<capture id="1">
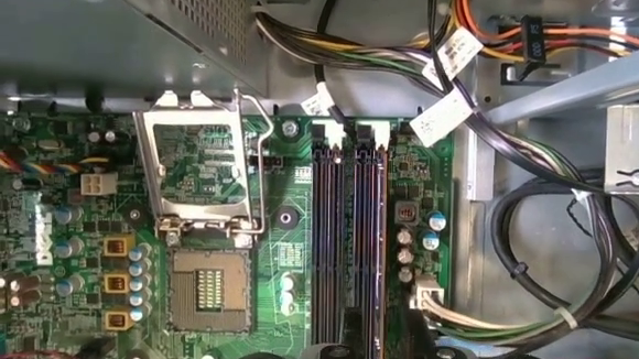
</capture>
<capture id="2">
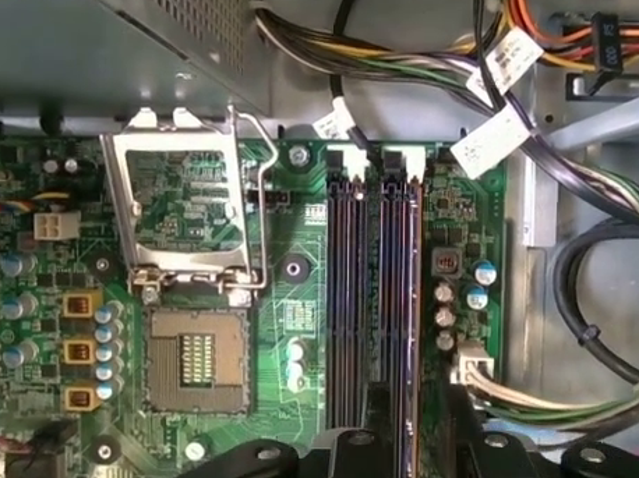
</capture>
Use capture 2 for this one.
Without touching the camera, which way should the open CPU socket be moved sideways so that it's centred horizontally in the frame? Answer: right
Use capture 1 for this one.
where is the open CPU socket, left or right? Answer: left
